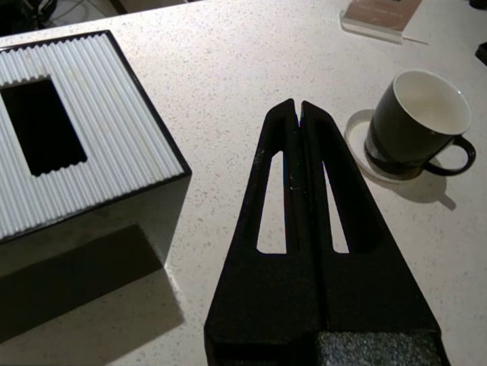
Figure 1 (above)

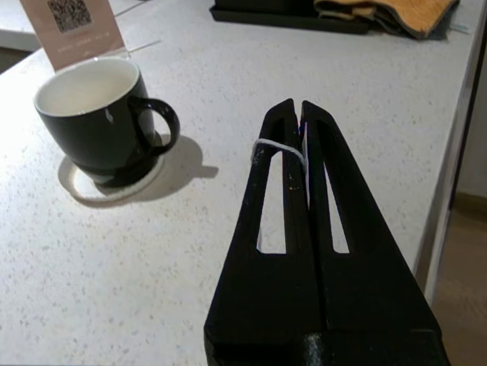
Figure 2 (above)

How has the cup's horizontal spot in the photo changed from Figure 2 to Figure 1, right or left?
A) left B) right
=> B)
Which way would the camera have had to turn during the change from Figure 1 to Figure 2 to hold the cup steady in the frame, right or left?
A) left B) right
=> A)
